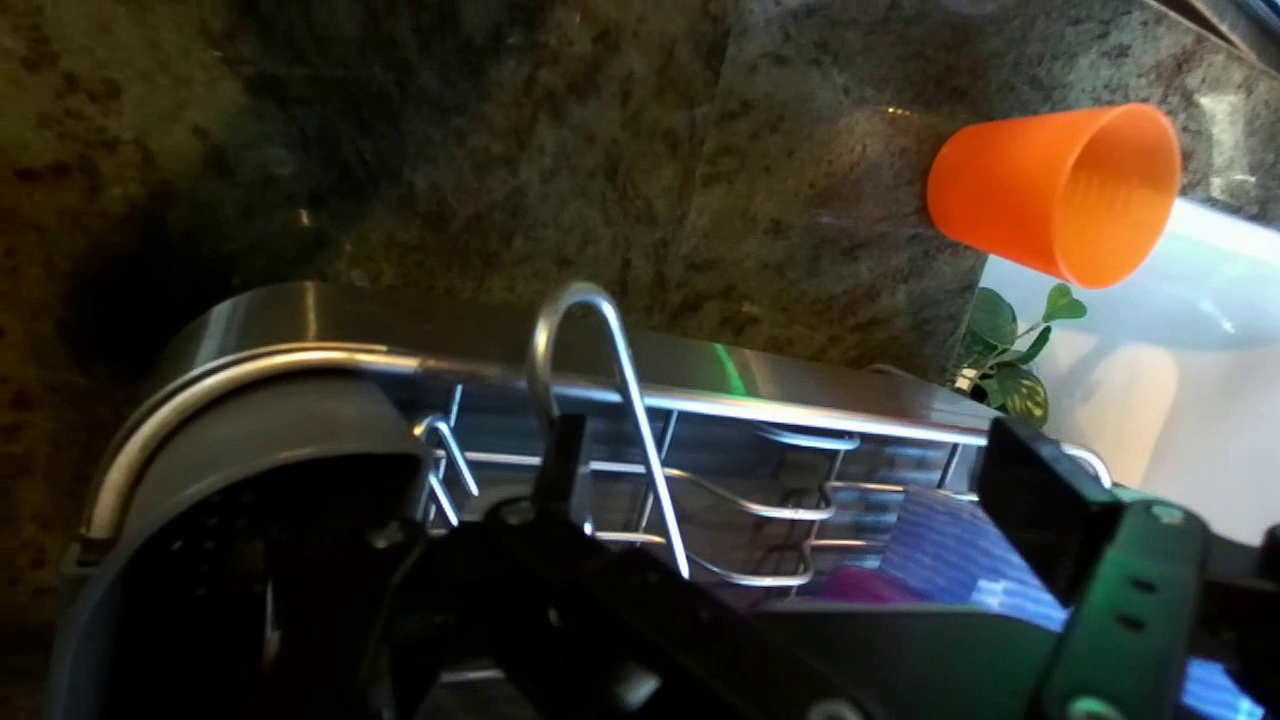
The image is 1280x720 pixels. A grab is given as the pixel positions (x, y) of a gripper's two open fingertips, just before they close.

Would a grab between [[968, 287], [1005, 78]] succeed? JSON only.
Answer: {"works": false, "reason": "slips"}

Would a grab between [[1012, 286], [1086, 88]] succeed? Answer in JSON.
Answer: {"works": true}

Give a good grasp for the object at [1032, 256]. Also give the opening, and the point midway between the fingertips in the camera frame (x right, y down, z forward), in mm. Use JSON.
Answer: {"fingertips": [[1030, 290], [1081, 86]], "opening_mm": 90, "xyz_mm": [184, -77, 330]}

